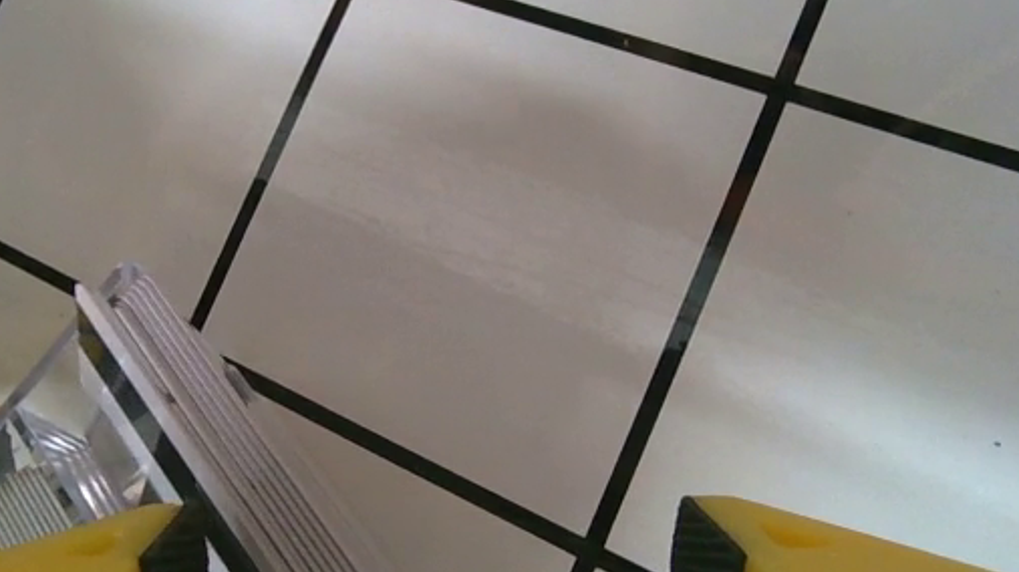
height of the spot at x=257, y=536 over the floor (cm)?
7.6 cm

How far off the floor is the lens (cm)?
16.6 cm

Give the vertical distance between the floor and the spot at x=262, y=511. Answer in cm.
7.5 cm

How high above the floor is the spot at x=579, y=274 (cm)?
0.0 cm

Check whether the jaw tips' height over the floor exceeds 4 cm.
Yes

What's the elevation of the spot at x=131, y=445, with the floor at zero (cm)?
6.8 cm

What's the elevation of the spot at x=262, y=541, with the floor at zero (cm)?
7.6 cm

